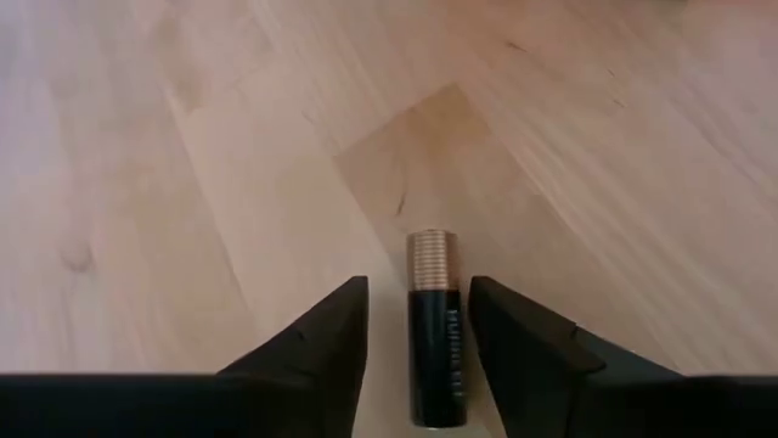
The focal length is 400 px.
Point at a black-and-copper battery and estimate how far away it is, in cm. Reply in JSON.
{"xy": [439, 409], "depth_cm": 8.9}
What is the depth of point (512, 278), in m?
0.102
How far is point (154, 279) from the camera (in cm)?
12.3
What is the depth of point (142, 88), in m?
0.147
